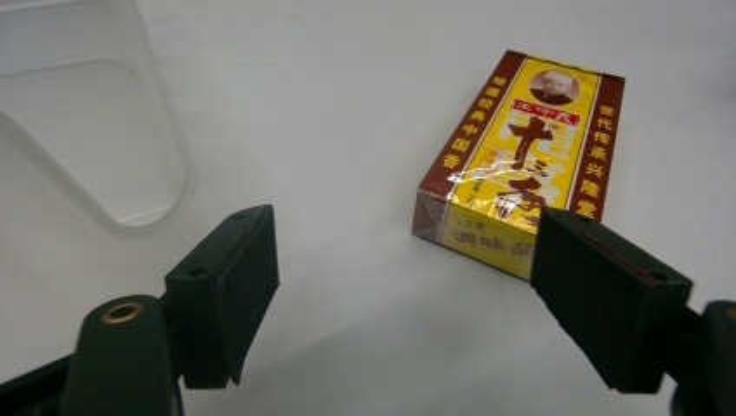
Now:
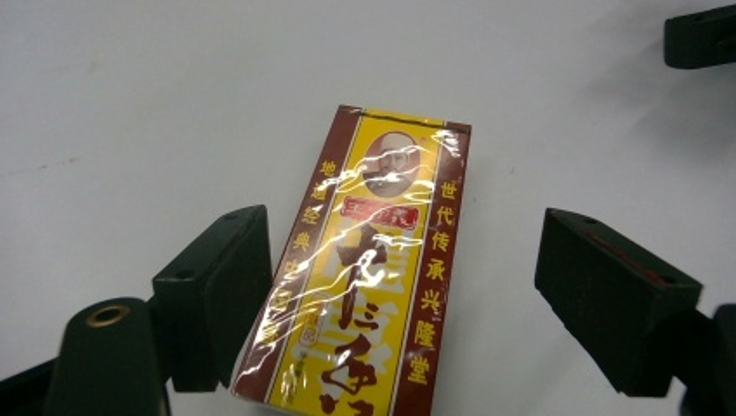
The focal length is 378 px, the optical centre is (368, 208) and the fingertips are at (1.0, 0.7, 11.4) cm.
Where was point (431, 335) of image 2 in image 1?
[596, 190]
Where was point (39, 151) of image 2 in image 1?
[246, 55]
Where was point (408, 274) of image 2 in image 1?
[573, 151]
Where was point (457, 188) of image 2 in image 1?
[614, 110]
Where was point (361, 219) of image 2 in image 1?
[530, 113]
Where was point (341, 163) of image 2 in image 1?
[510, 80]
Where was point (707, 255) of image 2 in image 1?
out of view
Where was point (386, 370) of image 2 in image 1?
[555, 202]
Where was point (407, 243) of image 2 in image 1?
[571, 133]
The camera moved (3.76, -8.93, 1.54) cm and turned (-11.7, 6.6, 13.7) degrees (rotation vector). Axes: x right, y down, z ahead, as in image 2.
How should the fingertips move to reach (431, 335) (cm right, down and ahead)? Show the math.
Same point in image 1: (596, 190)
Lens distortion: small
Corrected for the turn = (596, 190) rotated by (11.7, -6.6, -13.7) degrees = (530, 66)
Parallax in y = 66 - 335 = -269 px
Pixels from centre = 66 - 208 = -142 px
Depth = (focal length * move down - pixels from centre * move ahead) / parallax = (378 * (-8.93) - (-142) * 1.54) / (-269) = (-3375.54 - (-218.68)) / (-269) = -3156.86 / (-269) = 11.7 cm
Right of the camera = (x - centre x) * depth / focal length = (431 - 368) * 11.7 / 378 = 1.9 cm
Down from the camera = (y - centre y) * depth / focal length = (335 - 208) * 11.7 / 378 = 3.9 cm
From the fingertips = (right, down, depth) - fingertips = (1.9, 3.9, 11.7) - (1.0, 0.7, 11.4) = (0.9, 3.2, 0.3) cm
Between the fingers? no
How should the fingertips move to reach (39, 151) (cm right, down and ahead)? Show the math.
Same point in image 1: (246, 55)
Lens distortion: small
Corrected for the turn = (246, 55) rotated by (11.7, -6.6, -13.7) degrees = (130, -9)
Parallax in y = -9 - 151 = -160 px
Pixels from centre = -9 - 208 = -217 px
Depth = (focal length * move down - pixels from centre * move ahead) / parallax = (378 * (-8.93) - (-217) * 1.54) / (-160) = (-3375.54 - (-334.18)) / (-160) = -3041.36 / (-160) = 19.0 cm
Right of the camera ~ -16.7 cm
Down from the camera ~ -2.9 cm
From the fingertips = (right, down, depth) - fingertips = (-16.7, -2.9, 19.0) - (1.0, 0.7, 11.4) = (-17.7, -3.6, 7.6) cm
Between the fingers? no
